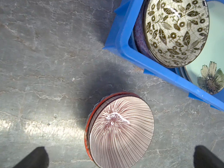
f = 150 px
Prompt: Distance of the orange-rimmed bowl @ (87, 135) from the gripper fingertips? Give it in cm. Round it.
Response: 13

